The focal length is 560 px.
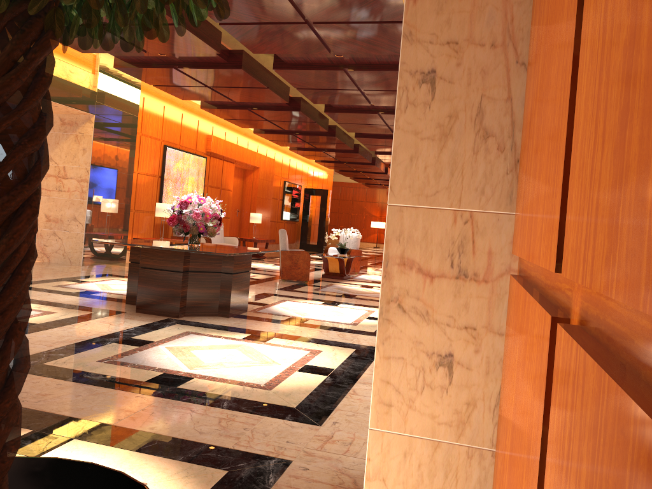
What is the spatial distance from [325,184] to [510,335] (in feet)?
81.9

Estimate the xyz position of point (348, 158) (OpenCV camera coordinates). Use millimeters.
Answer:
(726, -2026, 18123)

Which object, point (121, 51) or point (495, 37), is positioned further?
point (121, 51)

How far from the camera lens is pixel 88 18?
0.55 meters

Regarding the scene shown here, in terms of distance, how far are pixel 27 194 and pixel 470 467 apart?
1276 mm

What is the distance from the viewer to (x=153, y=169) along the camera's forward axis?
12.2 meters

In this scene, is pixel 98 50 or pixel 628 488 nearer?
pixel 628 488

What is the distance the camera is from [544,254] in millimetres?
756

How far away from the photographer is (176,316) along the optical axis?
19.6ft

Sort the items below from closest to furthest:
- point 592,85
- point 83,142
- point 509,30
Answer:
point 592,85 → point 509,30 → point 83,142

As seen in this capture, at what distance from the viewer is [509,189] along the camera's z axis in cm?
142

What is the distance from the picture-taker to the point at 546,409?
0.87 metres

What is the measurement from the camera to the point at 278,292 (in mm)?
8814

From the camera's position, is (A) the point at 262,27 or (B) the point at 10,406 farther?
(A) the point at 262,27

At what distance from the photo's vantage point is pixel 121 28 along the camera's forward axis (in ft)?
2.09

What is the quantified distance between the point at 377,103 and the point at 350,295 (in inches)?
131

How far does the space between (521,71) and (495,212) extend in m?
0.36

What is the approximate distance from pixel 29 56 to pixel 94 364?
3886 mm

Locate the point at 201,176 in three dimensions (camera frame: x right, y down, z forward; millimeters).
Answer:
(-3155, -1147, 14299)

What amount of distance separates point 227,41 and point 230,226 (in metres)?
8.17

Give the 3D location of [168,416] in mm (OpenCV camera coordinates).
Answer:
(-868, 1070, 3108)

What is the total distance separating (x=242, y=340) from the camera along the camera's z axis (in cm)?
516

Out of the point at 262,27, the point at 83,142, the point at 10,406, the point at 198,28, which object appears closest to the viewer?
the point at 10,406
